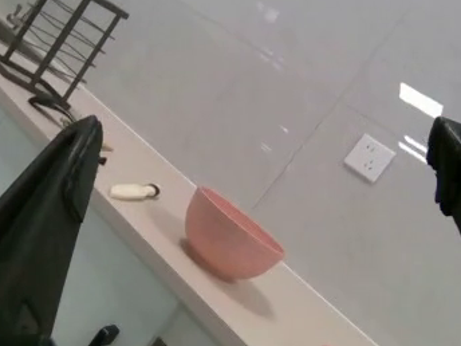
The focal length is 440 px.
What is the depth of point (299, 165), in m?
1.050
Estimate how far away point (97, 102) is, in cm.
119.3
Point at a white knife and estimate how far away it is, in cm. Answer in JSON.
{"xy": [133, 191], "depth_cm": 56.7}
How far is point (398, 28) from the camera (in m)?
1.032
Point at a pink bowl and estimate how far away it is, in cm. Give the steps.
Position in the image: (233, 236)
Opposite edges: (187, 211), (264, 271)
Apparent span = sqrt((264 - 187)^2 + (271 - 211)^2) = 98 px
Actual span ≈ 12.1 cm
Distance from the camera = focal length * actual span / apparent span = 440 * 12.1 / 98 = 54.3 cm
